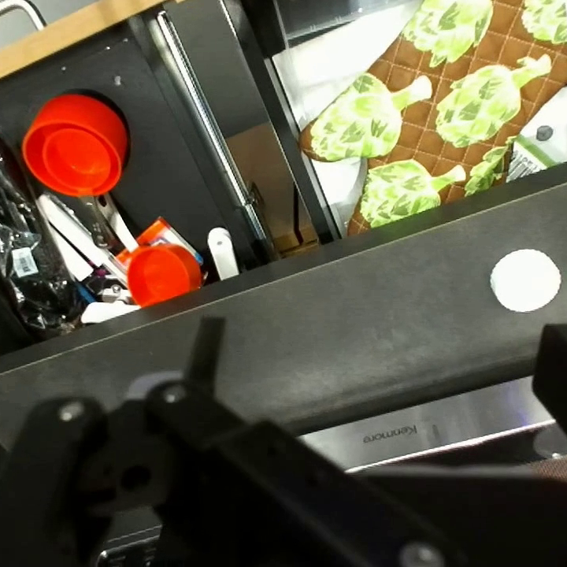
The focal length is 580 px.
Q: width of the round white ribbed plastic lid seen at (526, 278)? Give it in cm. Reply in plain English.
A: For the round white ribbed plastic lid seen at (526, 278), the width is 5.4 cm.
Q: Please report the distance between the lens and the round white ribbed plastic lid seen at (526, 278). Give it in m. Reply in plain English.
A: The camera sees the round white ribbed plastic lid seen at (526, 278) at a depth of 0.487 m.
